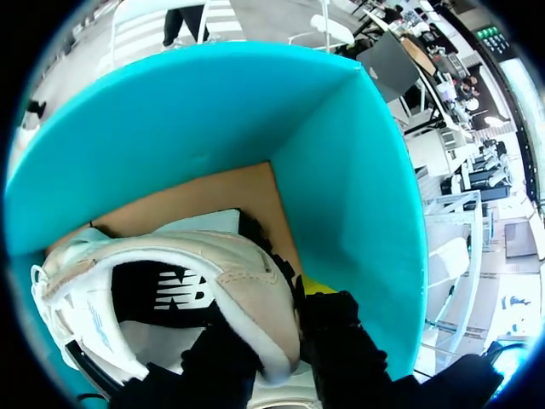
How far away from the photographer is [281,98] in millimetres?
72

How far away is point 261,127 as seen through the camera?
9.8 cm

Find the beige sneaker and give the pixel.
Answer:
(243, 276)

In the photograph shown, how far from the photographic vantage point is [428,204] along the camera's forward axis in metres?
1.386

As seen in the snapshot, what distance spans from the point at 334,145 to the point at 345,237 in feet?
0.184

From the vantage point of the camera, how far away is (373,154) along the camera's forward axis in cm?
7.0

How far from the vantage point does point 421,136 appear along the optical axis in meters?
1.268

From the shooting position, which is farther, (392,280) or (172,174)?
(172,174)

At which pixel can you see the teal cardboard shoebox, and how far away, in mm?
(358, 170), 82 mm

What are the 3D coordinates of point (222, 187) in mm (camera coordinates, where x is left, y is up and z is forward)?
(58, 21, 160)

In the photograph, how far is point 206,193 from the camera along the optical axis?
154mm

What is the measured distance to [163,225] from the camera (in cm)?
13.6

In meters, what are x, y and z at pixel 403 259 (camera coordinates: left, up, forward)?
(-0.057, -0.024, 0.070)

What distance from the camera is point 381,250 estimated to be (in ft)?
0.271

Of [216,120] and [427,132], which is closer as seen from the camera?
[216,120]

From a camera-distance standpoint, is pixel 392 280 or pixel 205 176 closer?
pixel 392 280

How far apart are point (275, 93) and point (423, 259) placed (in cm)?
9.9

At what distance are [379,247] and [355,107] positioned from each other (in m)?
0.070

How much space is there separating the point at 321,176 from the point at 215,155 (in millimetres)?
74
